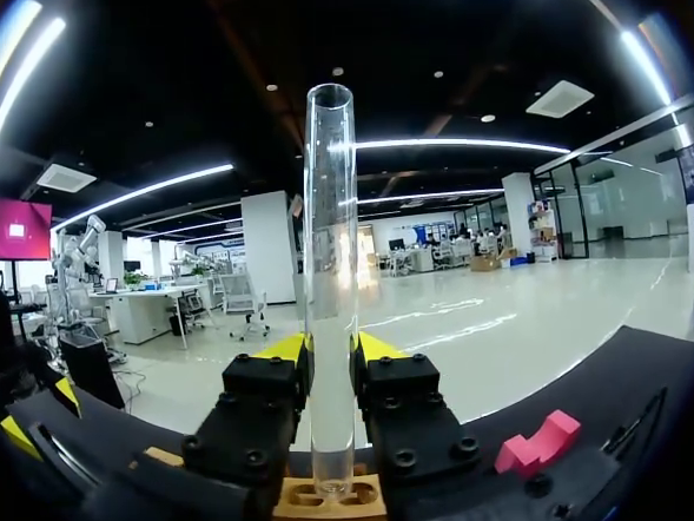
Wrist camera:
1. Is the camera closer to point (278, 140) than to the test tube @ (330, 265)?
No
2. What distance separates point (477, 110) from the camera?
2.79 m
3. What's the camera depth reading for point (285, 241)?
4.86 m
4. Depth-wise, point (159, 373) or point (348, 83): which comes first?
Point (159, 373)
